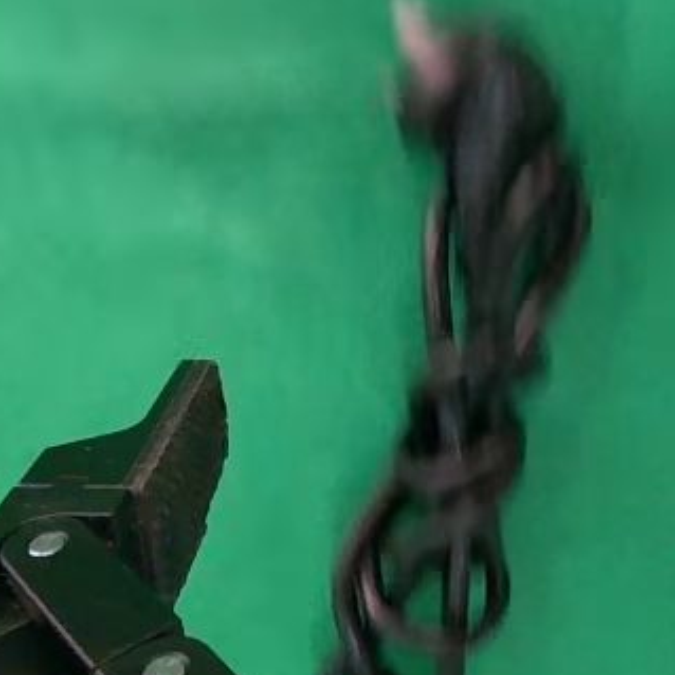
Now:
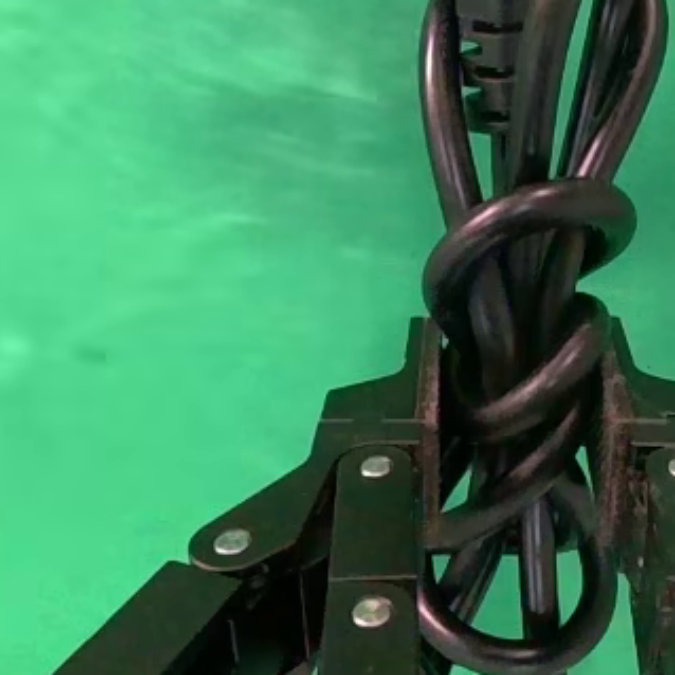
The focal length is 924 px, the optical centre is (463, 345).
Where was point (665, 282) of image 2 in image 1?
[565, 418]
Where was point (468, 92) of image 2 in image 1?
moved
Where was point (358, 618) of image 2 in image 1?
on the gripper
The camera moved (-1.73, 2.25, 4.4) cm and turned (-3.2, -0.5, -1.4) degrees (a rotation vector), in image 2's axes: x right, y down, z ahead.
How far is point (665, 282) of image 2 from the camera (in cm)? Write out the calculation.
Same point in image 1: (565, 418)
Lens distortion: small
Without the rotation = (565, 418) rotated by (3.2, 0.5, 1.4) degrees = (572, 369)
Parallax in x = 572 - 665 = -93 px
Pixels from centre = 572 - 463 = 109 px
Depth = (focal length * move right - pixels from centre * move ahead) / parallax = (924 * (-1.73) - 109 * 4.4) / (-93) = (-1598.52 - 479.6) / (-93) = -2078.12 / (-93) = 22.3 cm
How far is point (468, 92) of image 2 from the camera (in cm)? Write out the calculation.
Same point in image 1: it moved, so can't triangulate
Depth ~ 14.9 cm
